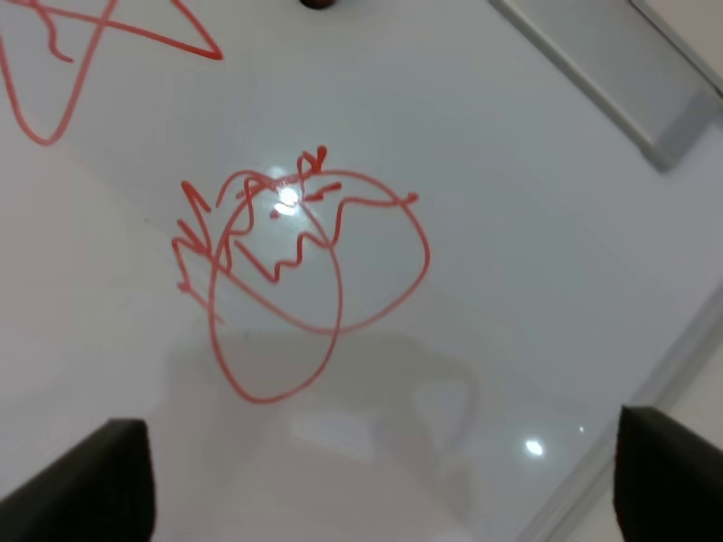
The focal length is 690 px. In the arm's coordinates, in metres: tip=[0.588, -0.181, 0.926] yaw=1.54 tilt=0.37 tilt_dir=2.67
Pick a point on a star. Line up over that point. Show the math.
Star: pixel (68, 58)
Going straight down, the gripper lands at: (289, 313)
Offset right in the image: about -0.088 m
Offset up in the image: about 0.105 m
Image right, in the arm's axes = (cos(yaw), sin(yaw)) = (cos(1.54), sin(1.54)) = (0.031, 1.000)
Image up, in the arm's axes = (-sin(yaw), cos(yaw)) = (-1.000, 0.031)
Move = offset right * image right + offset up * image up = -0.088 * (0.031, 1.000) + 0.105 * (-1.000, 0.031) = (-0.108, -0.085) m
Target = tip + move = (0.588, -0.181) + (-0.108, -0.085) = (0.480, -0.266) m
Distance to move = sqrt((-0.108)^2 + (-0.085)^2) = 0.137 m
Lined up before the move (within 0.02 m)? 0.137 >= 0.02, so no
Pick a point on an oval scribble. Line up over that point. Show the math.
Oval scribble: pixel (299, 272)
Going straight down, the gripper lands at: (289, 313)
Offset right in the image: about 0.004 m
Offset up in the image: about 0.018 m
Image right, in the arm's axes = (cos(yaw), sin(yaw)) = (cos(1.54), sin(1.54)) = (0.031, 1.000)
Image up, in the arm's axes = (-sin(yaw), cos(yaw)) = (-1.000, 0.031)
Move = offset right * image right + offset up * image up = 0.004 * (0.031, 1.000) + 0.018 * (-1.000, 0.031) = (-0.018, 0.005) m
Target = tip + move = (0.588, -0.181) + (-0.018, 0.005) = (0.570, -0.176) m
Distance to move = sqrt((-0.018)^2 + 0.005^2) = 0.019 m
Lined up before the move (within 0.02 m)? 0.019 < 0.02, so yes
